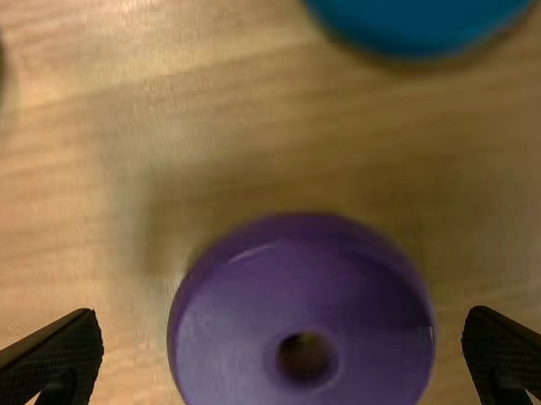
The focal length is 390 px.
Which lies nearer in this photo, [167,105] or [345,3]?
[345,3]

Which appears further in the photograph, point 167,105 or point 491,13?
point 167,105

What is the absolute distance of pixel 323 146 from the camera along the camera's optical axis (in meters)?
0.11

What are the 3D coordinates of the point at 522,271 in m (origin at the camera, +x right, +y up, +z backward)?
(0.080, -0.022, -0.119)

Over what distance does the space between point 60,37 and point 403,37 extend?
87 mm

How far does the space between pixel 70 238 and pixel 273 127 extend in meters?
0.07

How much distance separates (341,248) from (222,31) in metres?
0.06

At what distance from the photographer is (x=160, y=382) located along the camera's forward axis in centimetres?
13.1

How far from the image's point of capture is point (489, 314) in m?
0.08

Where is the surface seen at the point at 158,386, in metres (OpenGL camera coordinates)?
(-0.038, -0.063, -0.131)

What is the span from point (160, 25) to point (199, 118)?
26mm

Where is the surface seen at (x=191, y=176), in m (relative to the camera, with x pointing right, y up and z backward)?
(-0.023, 0.007, -0.111)

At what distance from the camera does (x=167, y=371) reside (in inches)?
5.09

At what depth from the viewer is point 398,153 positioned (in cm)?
10.9

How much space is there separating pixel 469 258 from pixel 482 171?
0.090ft

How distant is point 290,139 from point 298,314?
48 mm

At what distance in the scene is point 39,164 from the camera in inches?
4.34

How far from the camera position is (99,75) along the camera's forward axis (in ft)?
0.34

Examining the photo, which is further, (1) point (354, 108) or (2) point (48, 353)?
(1) point (354, 108)

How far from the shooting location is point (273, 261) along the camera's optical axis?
0.316 feet

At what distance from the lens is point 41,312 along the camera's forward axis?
123mm
